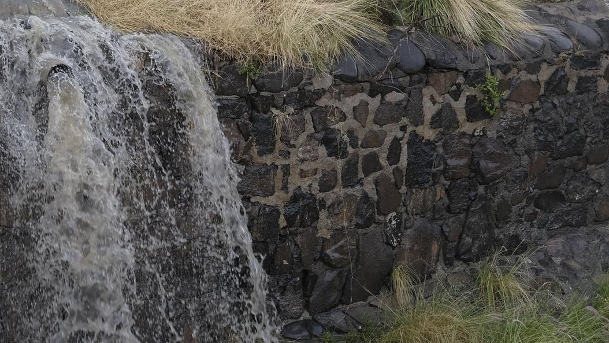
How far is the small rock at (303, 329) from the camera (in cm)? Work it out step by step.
Edges: (281, 334), (322, 325)
Actual span ≈ 30.0 cm
Span in pixels = √((322 - 281)² + (334 - 325)²) = 42 px
Focal length ≈ 1080 px
Distance = focal length × actual span / span in pixels = 1080 × 30.0 / 42 = 771.4 cm
